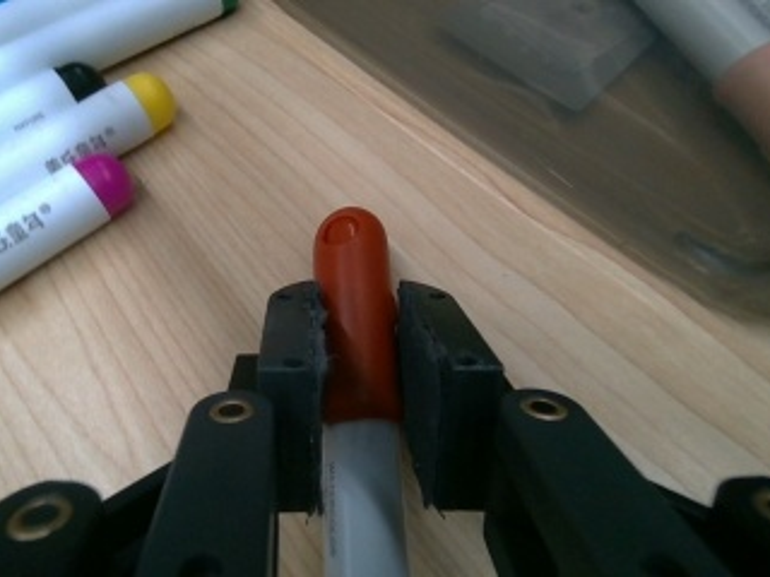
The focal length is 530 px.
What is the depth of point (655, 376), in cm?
11.2
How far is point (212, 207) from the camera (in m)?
0.13
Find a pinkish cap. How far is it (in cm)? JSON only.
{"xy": [104, 174], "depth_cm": 11.9}
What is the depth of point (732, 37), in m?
0.13
